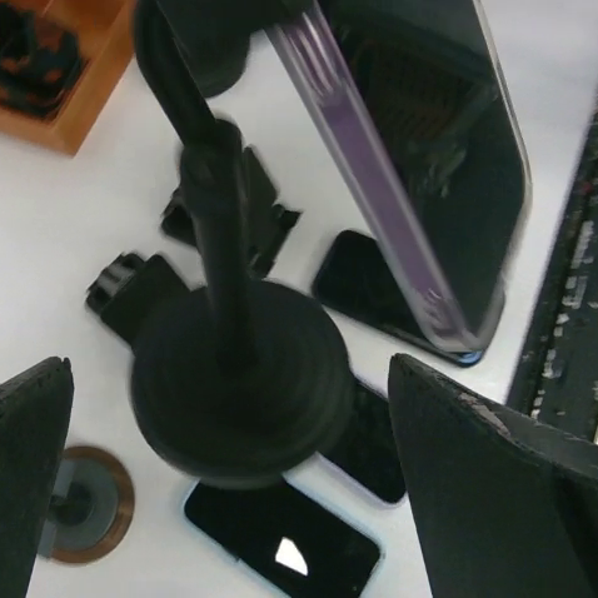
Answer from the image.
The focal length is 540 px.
1. Is the phone located at x=290, y=541 less than 52 cm from the gripper's fingertips?
Yes.
2. How far into the scene is the brown disc located at x=73, y=557, counting from the camera? Reply in plain English.
From the viewpoint of this photo, the brown disc located at x=73, y=557 is 42.7 cm away.
3. Relative to the hand, does the brown disc located at x=73, y=557 fall on the left or right? Reply in plain English.
The side of the gripper that the brown disc located at x=73, y=557 is on is the left.
